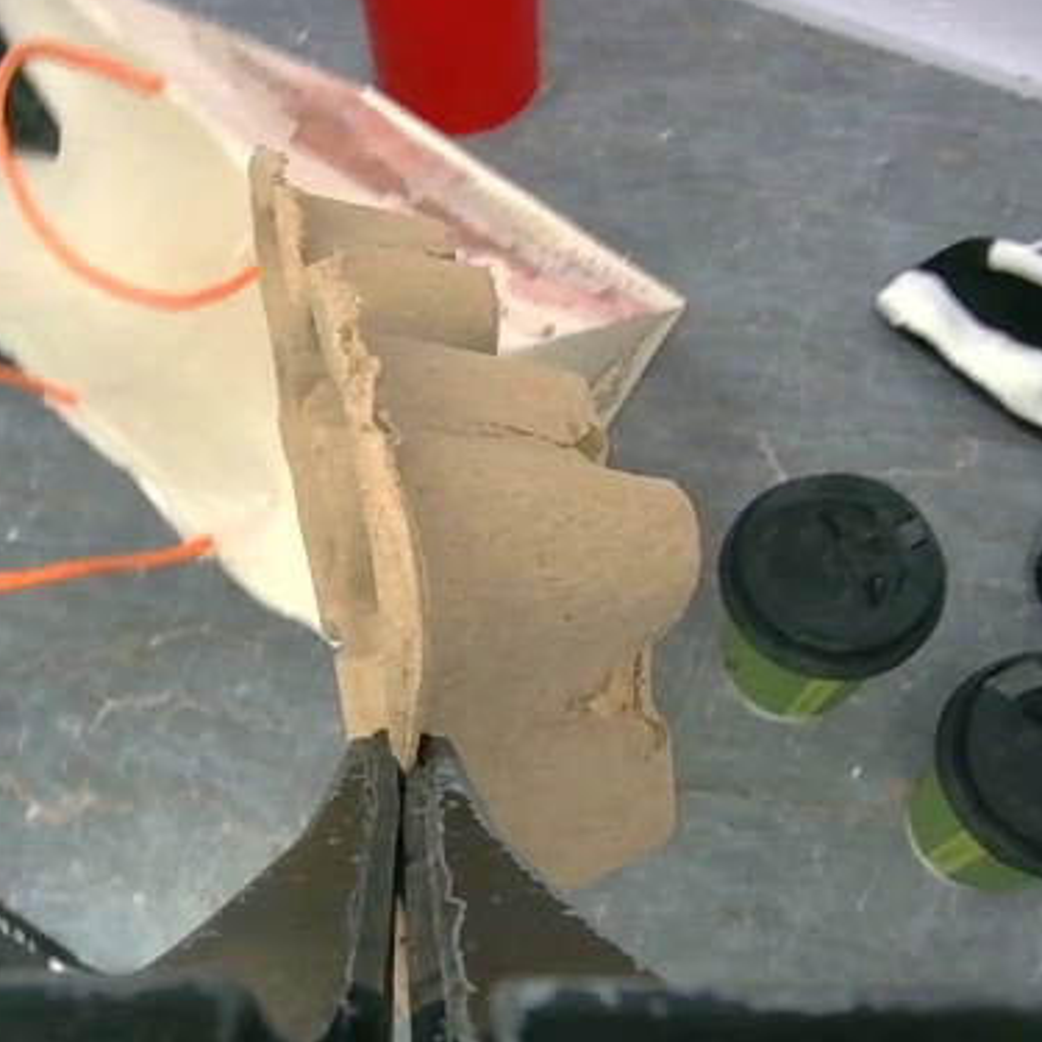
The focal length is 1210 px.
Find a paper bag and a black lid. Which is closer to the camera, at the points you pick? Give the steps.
Paper bag: pixel (140, 190), depth ~ 41.7 cm
Black lid: pixel (826, 559), depth ~ 48.6 cm
Comparison: 41.7 < 48.6
Closer: paper bag
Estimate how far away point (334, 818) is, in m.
0.11
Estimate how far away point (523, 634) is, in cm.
15.1
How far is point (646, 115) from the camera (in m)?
0.74
